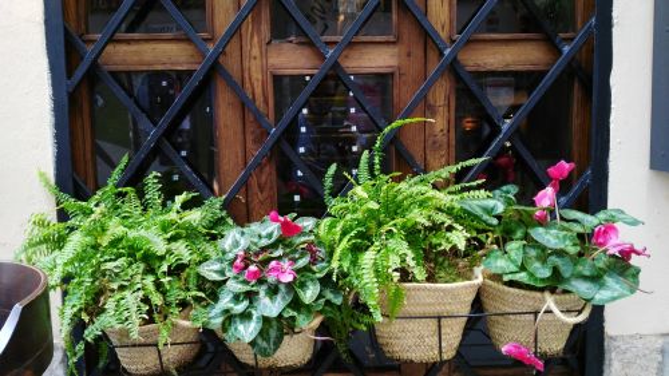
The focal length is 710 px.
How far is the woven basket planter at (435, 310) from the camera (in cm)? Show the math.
Edges: (385, 354), (479, 269)
Real size ≈ 39.3 cm
Size in the image = √((479 - 385)² + (354 - 269)²) = 127 px
Depth = focal length × real size / size in the image = 710 × 39.3 / 127 = 219.7 cm
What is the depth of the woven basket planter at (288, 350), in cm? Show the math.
Edges: (227, 348), (322, 320)
Real size ≈ 30.8 cm
Size in the image = √((322 - 227)² + (348 - 320)²) = 99 px
Depth = focal length × real size / size in the image = 710 × 30.8 / 99 = 220.9 cm
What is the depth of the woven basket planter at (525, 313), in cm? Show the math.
Edges: (480, 289), (582, 310)
Real size ≈ 33.1 cm
Size in the image = √((582 - 480)² + (310 - 289)²) = 104 px
Depth = focal length × real size / size in the image = 710 × 33.1 / 104 = 226.0 cm
